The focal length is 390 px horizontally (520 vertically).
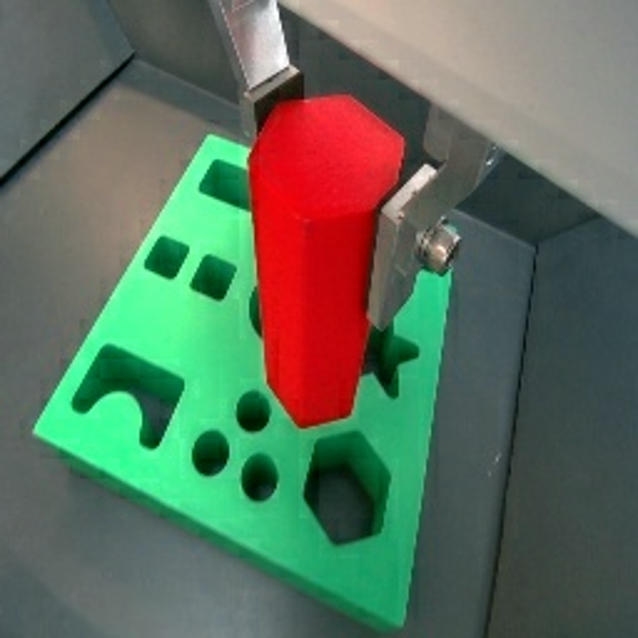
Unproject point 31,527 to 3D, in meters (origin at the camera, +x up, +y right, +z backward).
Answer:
(-0.103, -0.186, -0.255)

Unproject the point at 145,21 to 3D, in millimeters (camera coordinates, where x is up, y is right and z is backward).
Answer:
(262, -194, -451)

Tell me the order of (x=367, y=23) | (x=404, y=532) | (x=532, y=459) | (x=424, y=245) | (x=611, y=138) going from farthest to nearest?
1. (x=532, y=459)
2. (x=404, y=532)
3. (x=424, y=245)
4. (x=367, y=23)
5. (x=611, y=138)

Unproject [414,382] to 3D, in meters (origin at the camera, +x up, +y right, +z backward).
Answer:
(-0.032, 0.070, -0.262)

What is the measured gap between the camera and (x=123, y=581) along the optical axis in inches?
9.64

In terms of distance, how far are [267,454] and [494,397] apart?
7.68 inches

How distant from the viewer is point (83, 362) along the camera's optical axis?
252mm

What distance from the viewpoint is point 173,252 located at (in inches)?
12.17

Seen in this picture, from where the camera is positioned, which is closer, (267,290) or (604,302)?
(267,290)

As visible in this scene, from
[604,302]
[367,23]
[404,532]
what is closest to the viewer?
[367,23]

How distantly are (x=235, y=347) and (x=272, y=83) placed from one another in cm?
15.4

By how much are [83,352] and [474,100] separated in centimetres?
26.2

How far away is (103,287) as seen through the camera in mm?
336

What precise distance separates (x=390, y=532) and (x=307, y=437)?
63 millimetres

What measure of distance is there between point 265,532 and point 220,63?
0.386 metres

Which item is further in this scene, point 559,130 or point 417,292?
point 417,292

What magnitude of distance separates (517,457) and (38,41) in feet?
1.784

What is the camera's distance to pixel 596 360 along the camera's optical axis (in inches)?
11.17

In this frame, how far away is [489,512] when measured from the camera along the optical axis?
278mm

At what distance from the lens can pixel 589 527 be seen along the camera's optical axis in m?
0.233

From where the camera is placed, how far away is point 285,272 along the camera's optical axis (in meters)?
0.133

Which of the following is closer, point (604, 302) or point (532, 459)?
point (532, 459)

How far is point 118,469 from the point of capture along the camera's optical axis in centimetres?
22.5
